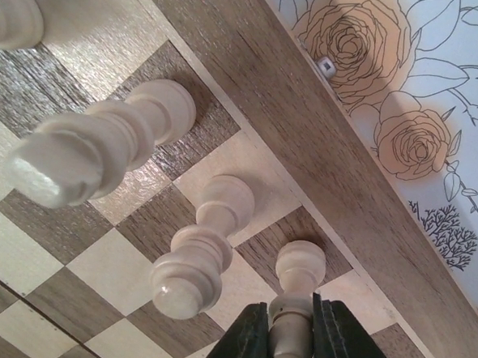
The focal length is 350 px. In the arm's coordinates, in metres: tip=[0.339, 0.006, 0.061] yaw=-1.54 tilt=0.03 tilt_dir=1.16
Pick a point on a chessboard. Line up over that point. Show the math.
Chessboard: pixel (56, 326)
Going straight down, the gripper lands at: (297, 321)
Offset right in the picture ≈ -0.104 m
Offset up in the picture ≈ -0.037 m
Picture right, in the arm's axes = (cos(yaw), sin(yaw)) = (cos(-1.54), sin(-1.54)) = (0.031, -1.000)
Picture up, in the arm's axes = (-sin(yaw), cos(yaw)) = (1.000, 0.031)
Move = offset right · picture right + offset up · picture up = -0.104 · (0.031, -1.000) + (-0.037) · (1.000, 0.031) = (-0.040, 0.103) m
Goal = tip + move = (0.339, 0.006) + (-0.040, 0.103) = (0.299, 0.109) m
Distance to move = √((-0.040)² + 0.103²) = 0.110 m
Lined up before moving (within 0.02 m)? 0.110 ≥ 0.02, so no
